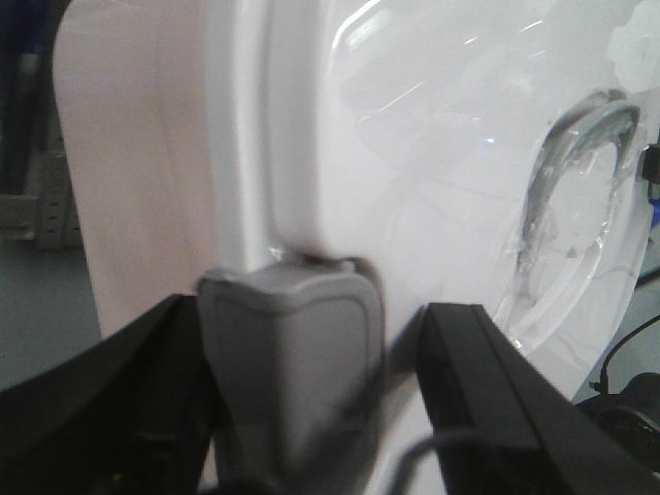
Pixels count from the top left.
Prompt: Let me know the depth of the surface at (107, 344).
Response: 9 centimetres

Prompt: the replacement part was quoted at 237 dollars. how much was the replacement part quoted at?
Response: 237 dollars

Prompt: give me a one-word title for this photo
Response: closeup

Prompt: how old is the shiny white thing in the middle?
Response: i can't tell how old it is from a photo.

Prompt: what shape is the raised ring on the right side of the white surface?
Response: it's round, though it looks like a stretched oval from this angle.

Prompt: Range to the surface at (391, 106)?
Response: 10 centimetres

